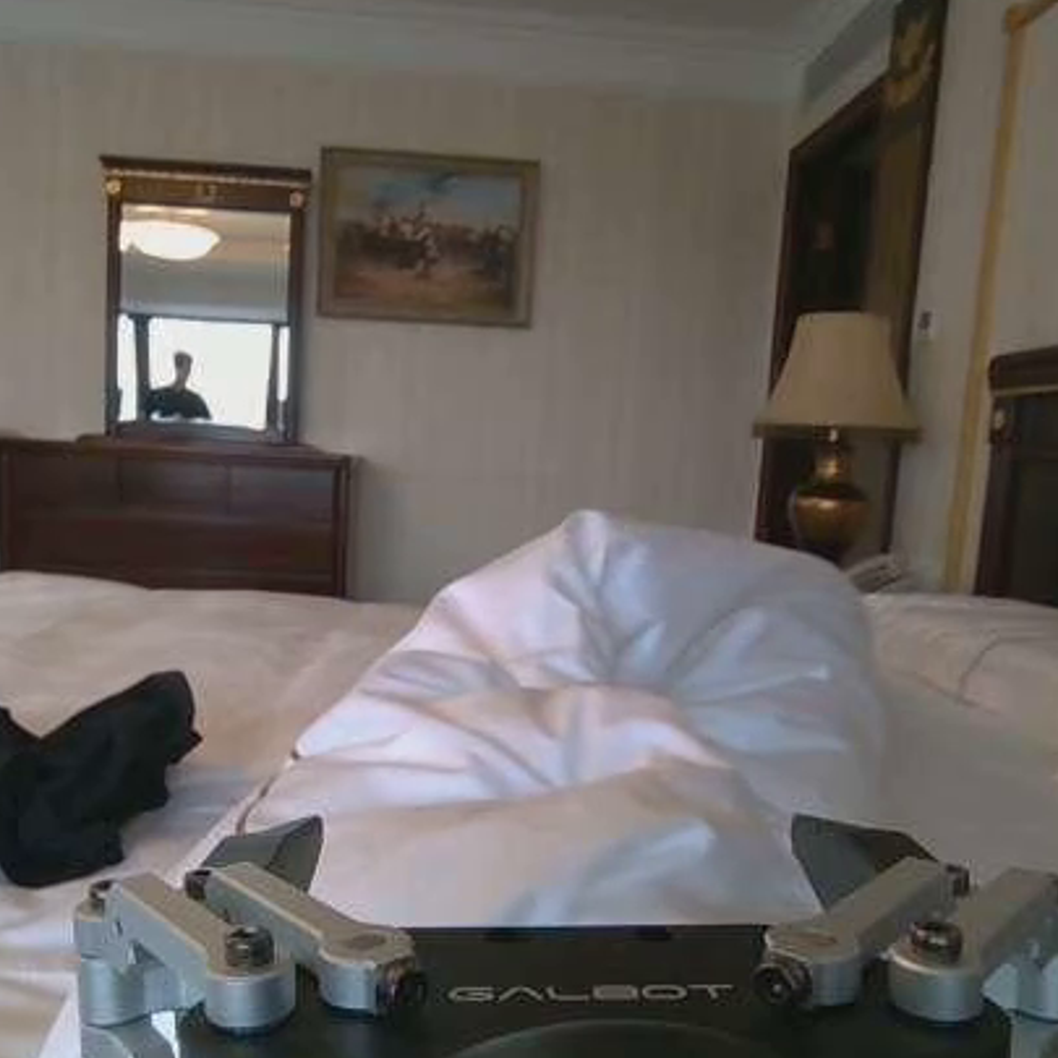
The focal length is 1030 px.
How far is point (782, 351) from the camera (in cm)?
386.5
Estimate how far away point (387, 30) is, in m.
3.709
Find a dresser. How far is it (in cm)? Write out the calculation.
Position in the image: (173, 510)
Endpoints: (0, 504), (347, 523)
Size in the image = sqrt((347 - 0)^2 + (523 - 504)^2) = 348 px
Actual size ≈ 113.9 cm
Depth = focal length * actual size / size in the image = 1030 * 113.9 / 348 = 337.1 cm
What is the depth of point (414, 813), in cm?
40.6
